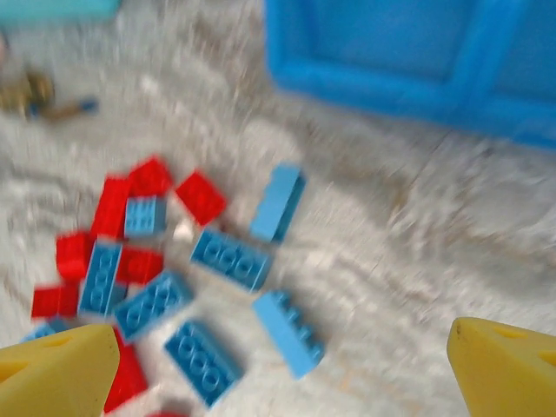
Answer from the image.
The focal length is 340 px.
- Is the light blue brick located at [246, 265] sitting left or right of the fingertips? Answer in JSON.
- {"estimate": "left"}
- Is the red lego located at [201, 197] sitting left or right of the fingertips? Answer in JSON.
- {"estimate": "left"}
- Along the gripper's pointing direction, would the light blue brick located at [246, 265] lie beyond a 20 cm advance? Answer in JSON.
- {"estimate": false}
- How much further along its pointing direction must the tool tip go to reach the level of the red lego located at [201, 197] (centimeters)? Answer in JSON.
- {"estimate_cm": 21.1}
